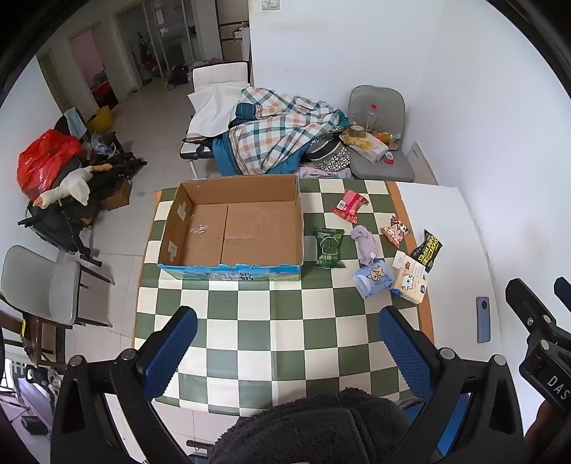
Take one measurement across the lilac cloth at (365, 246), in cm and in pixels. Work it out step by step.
Real size ≈ 10.4 cm
Edge pixels: (358, 225), (372, 263)
Apparent size = √((372 - 358)² + (263 - 225)²) = 40 px
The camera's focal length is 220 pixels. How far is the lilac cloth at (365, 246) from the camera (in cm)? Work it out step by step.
Distance from the camera = focal length × real size / apparent size = 220 × 10.4 / 40 = 57.2 cm
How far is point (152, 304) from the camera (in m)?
0.496
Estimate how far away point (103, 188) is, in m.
1.364
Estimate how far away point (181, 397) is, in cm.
39.3
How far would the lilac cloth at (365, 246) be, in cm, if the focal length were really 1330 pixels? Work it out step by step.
Distance from the camera = focal length × real size / apparent size = 1330 × 10.4 / 40 = 345.8 cm
